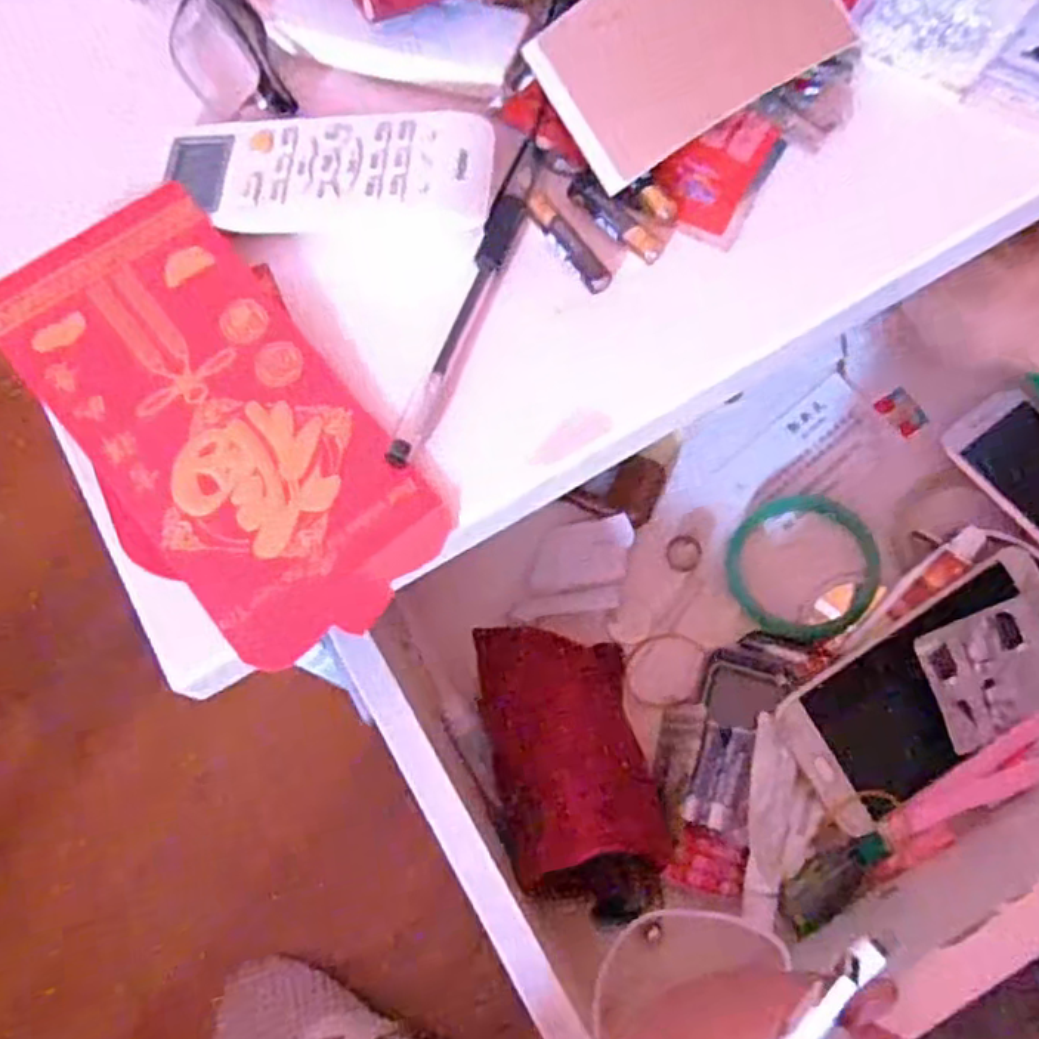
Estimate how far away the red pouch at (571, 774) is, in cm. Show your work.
Edge pixels: (550, 631), (603, 922)
Actual span across the line of sight ≈ 13.5 cm
Span in the image = √((603 - 550)² + (922 - 631)²) = 296 px
Focal length ≈ 880 px
Depth = focal length × actual span / span in the image = 880 × 13.5 / 296 = 40.1 cm
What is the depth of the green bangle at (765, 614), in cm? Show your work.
Edge pixels: (722, 568), (882, 568)
Actual span across the line of sight ≈ 8.1 cm
Span in the image = 882 - 722 = 160 px
Depth = focal length × actual span / span in the image = 880 × 8.1 / 160 = 44.5 cm
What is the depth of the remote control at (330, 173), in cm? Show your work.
Edge pixels: (166, 180), (494, 165)
Actual span across the line of sight ≈ 12.2 cm
Span in the image = √((494 - 166)² + (180 - 165)²) = 328 px
Depth = focal length × actual span / span in the image = 880 × 12.2 / 328 = 32.7 cm
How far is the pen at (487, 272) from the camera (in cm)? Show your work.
Edge pixels: (537, 137), (400, 467)
Actual span across the line of sight ≈ 12.9 cm
Span in the image = √((537 - 400)² + (467 - 137)²) = 357 px
Depth = focal length × actual span / span in the image = 880 × 12.9 / 357 = 31.8 cm
